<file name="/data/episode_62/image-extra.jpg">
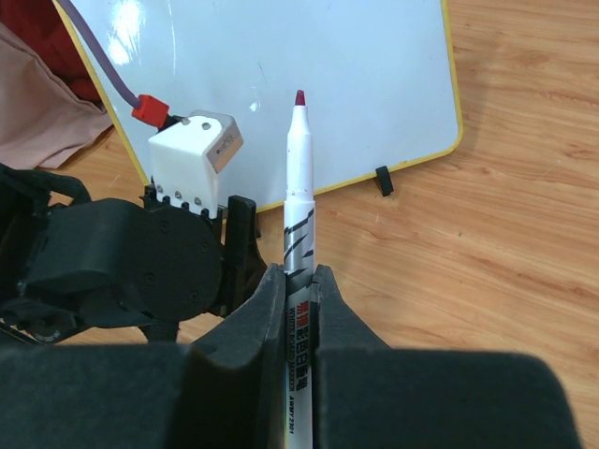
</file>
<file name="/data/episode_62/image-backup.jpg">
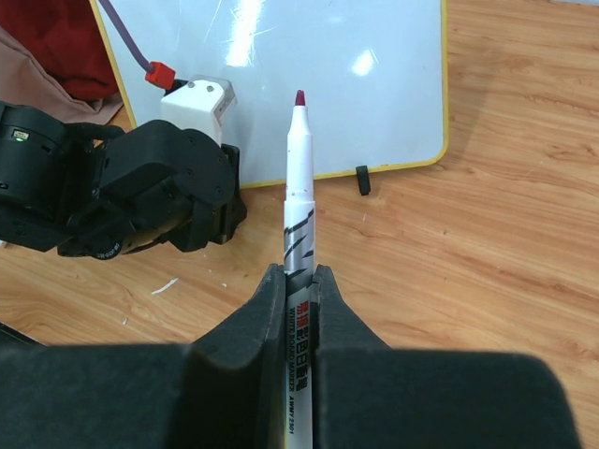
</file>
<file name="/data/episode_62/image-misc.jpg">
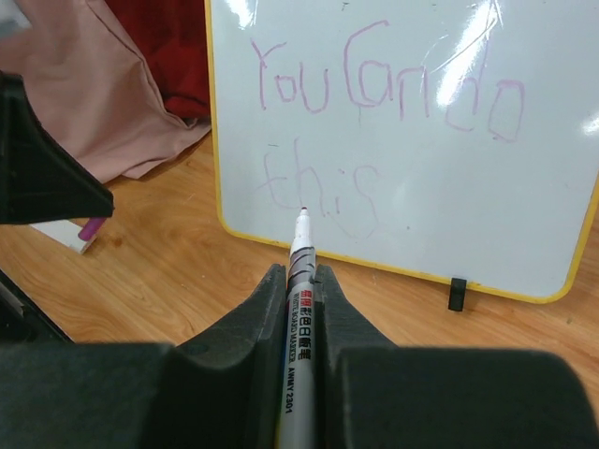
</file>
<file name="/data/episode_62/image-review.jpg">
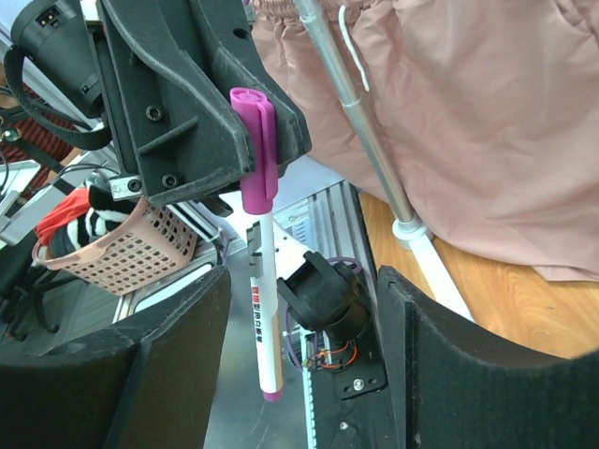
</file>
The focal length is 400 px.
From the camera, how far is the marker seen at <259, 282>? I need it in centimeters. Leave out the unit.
15.7
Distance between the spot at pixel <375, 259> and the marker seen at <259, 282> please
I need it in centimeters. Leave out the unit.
48.8
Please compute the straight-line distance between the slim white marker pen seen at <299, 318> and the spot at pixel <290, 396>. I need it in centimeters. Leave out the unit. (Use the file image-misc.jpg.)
2.5
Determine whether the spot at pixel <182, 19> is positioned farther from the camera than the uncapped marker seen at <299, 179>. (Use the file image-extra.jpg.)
Yes
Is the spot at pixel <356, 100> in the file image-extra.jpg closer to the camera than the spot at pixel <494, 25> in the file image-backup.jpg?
Yes
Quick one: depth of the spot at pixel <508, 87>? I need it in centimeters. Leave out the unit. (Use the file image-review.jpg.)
37.3
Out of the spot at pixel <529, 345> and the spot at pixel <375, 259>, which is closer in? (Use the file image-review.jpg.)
spot at pixel <529, 345>
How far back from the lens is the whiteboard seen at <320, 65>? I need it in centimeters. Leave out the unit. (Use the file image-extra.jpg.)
39.7
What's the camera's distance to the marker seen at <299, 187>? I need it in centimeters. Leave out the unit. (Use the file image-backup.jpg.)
12.3
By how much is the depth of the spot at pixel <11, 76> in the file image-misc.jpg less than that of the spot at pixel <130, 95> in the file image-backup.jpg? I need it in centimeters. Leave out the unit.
13.0
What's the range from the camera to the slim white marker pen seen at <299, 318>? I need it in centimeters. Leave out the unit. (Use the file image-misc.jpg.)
11.3
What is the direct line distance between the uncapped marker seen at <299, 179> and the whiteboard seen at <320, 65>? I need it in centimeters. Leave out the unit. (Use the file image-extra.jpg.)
31.1
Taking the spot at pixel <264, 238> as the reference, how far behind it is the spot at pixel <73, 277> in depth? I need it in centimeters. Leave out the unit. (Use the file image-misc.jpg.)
7.7
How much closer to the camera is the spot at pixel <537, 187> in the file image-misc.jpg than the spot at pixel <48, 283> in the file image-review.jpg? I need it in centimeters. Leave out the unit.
259.2
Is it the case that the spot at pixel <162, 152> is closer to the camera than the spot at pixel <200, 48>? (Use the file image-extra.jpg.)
Yes
